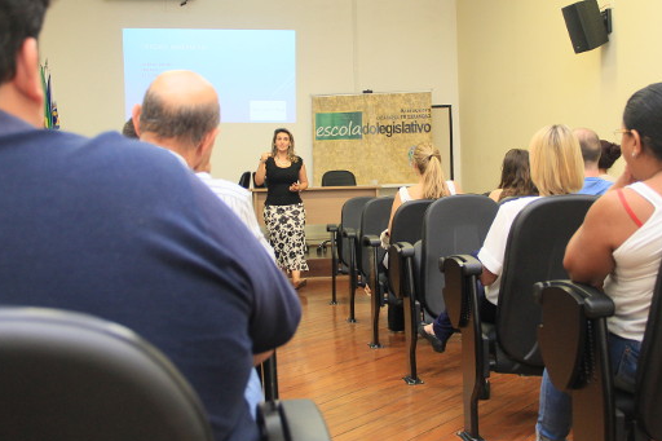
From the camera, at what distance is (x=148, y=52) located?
764 centimetres

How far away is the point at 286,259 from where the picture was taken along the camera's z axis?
602 cm

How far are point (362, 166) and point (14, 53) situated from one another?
730 centimetres

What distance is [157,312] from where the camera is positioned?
632 millimetres

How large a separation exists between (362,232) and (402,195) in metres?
0.59

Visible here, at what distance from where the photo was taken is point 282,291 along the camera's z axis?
0.77 m

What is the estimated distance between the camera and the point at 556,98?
19.1 ft

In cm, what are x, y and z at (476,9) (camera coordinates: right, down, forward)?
(183, -265, 755)

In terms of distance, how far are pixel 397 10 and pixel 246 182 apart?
330cm

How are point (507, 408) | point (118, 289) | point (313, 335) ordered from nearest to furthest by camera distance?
point (118, 289)
point (507, 408)
point (313, 335)

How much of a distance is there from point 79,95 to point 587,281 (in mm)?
7413

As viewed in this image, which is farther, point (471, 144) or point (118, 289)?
point (471, 144)

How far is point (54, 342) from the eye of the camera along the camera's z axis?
0.44 metres

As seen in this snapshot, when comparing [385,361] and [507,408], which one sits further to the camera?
[385,361]

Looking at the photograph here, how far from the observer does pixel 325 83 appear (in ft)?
26.1

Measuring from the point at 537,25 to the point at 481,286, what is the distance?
472 cm

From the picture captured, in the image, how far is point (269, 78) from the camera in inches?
309

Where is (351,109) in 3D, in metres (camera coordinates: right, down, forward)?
(0.26, -1.44, 7.88)

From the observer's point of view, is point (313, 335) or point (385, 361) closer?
point (385, 361)

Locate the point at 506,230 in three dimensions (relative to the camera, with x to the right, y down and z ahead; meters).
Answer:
(0.61, 0.04, 2.11)

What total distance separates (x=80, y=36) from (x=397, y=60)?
403 centimetres

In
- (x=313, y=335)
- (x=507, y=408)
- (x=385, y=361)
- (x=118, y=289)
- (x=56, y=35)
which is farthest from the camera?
(x=56, y=35)

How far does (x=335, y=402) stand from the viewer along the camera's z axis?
2.81 metres
